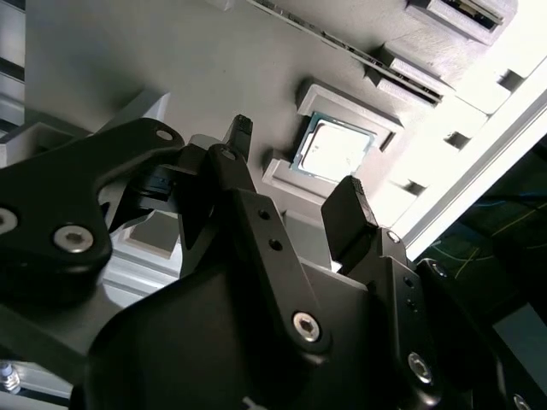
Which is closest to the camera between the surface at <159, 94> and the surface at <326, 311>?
The surface at <326, 311>
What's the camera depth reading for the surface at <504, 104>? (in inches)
7.6 inches
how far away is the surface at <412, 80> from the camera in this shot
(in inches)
6.2 inches
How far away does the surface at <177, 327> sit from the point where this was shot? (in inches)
2.4 inches
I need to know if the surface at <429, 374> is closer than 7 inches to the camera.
Yes
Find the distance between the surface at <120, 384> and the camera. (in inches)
2.0 inches
